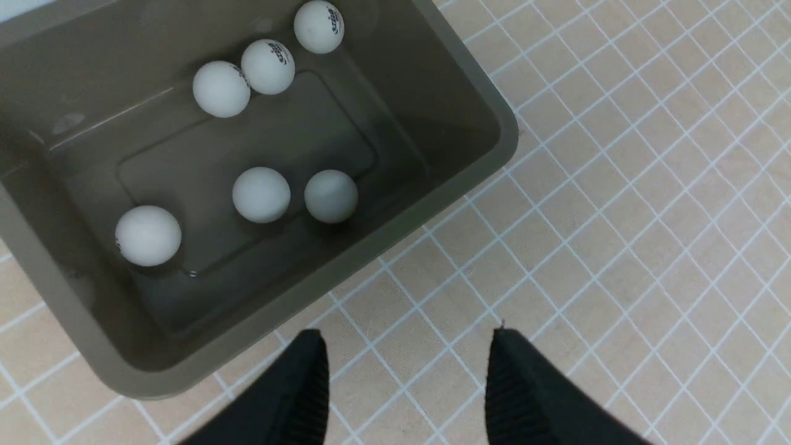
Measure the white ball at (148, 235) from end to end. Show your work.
Physical span: about 4.0 cm
Edges: (148, 206), (148, 266)
Apparent span = 266 - 206 = 60 px
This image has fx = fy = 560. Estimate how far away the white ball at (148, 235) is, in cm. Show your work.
Depth = focal length * physical span / apparent span = 560 * 4.0 / 60 = 37.3 cm
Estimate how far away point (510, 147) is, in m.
0.391
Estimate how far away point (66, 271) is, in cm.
30.3
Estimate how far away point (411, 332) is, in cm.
42.6
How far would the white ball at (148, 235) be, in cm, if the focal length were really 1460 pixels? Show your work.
Depth = focal length * physical span / apparent span = 1460 * 4.0 / 60 = 97.3 cm
